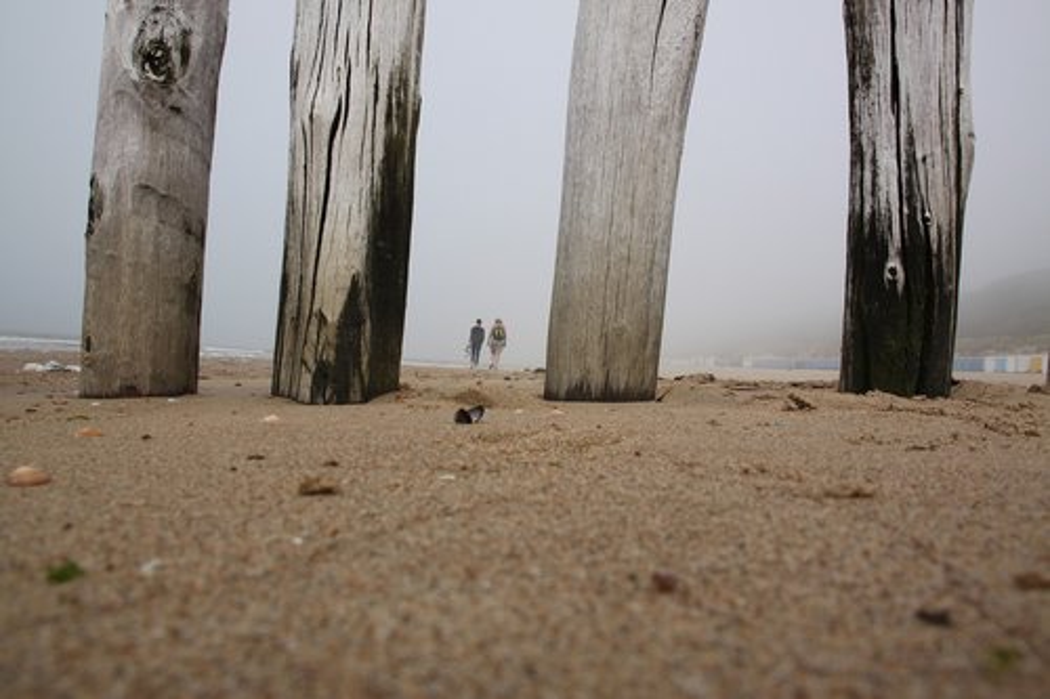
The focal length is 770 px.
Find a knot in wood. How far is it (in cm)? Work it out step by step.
Location: (162, 47)
Edge pixels: (158, 82), (166, 7)
Size in pixels = sqrt((166 - 158)^2 + (82 - 7)^2) = 75 px
Real size: about 17.0 cm
Distance from the camera = focal length * real size / size in pixels = 770 * 17.0 / 75 = 174.5 cm
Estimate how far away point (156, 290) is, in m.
1.719
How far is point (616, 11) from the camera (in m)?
1.712
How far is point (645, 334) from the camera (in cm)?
174.1
